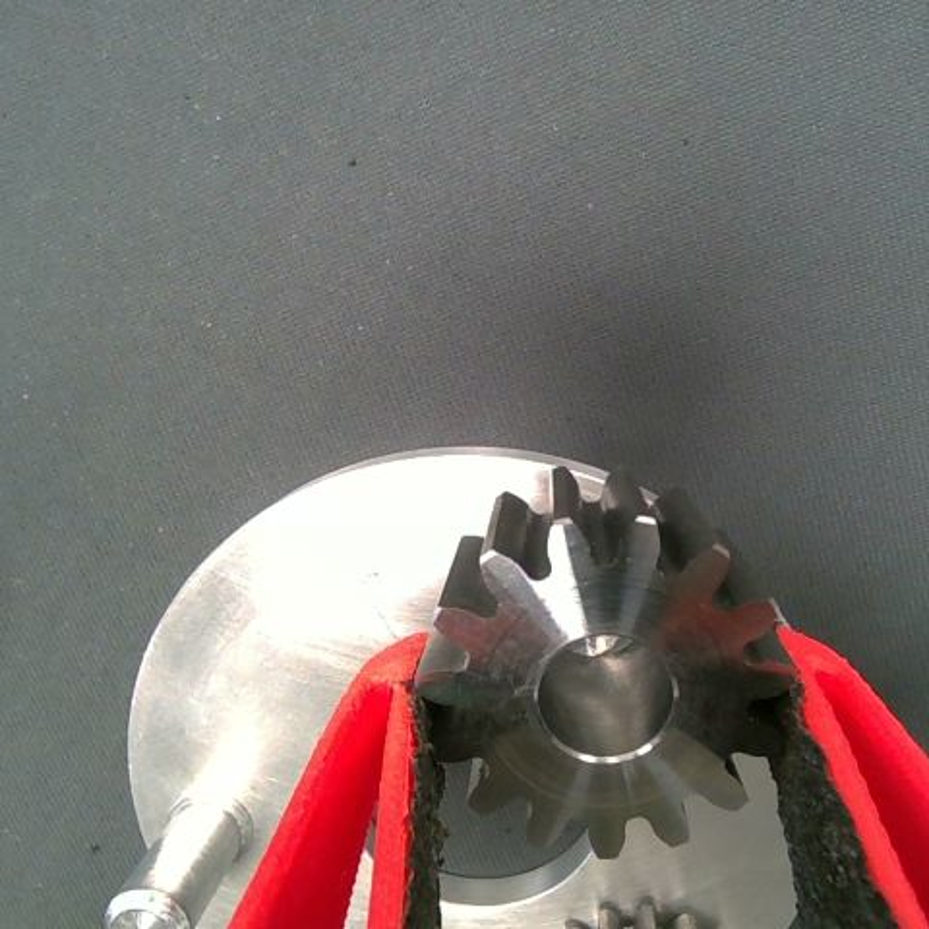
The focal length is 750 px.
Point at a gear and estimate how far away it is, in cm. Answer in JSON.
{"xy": [593, 666], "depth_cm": 8.2}
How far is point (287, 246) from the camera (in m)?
0.126
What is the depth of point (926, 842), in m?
0.067
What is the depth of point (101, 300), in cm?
13.0
